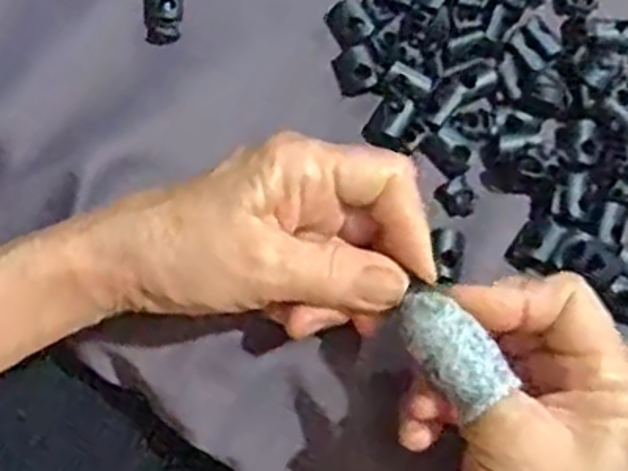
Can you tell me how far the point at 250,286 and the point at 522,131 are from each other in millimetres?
153

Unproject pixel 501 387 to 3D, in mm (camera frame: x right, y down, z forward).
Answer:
(58, 47, 305)

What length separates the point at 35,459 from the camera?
0.414 m

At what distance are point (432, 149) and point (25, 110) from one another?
17.3cm

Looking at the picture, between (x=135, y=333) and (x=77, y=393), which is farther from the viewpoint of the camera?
(x=77, y=393)

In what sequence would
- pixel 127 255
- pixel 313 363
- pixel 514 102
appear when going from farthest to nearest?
pixel 514 102, pixel 313 363, pixel 127 255

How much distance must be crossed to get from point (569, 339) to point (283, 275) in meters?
0.095

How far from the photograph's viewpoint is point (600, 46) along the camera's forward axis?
0.407 meters

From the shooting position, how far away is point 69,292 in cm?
30.3

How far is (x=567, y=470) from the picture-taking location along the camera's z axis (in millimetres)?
297

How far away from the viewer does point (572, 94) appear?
398mm

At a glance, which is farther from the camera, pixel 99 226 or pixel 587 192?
pixel 587 192

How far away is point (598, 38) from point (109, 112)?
217 mm

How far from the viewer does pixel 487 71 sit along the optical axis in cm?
39.4

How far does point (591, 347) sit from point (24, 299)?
18.8 cm

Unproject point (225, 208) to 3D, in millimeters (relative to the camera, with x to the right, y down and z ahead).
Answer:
(-30, -9, 303)

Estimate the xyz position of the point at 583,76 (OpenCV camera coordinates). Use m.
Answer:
(0.114, -0.070, 0.402)

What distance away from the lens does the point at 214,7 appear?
0.387 metres

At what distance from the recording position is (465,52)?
1.293ft

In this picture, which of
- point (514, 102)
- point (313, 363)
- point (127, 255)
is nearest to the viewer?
point (127, 255)

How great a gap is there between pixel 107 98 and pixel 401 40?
0.130 meters

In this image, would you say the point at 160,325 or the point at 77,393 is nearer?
the point at 160,325

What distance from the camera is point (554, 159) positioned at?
39.0cm
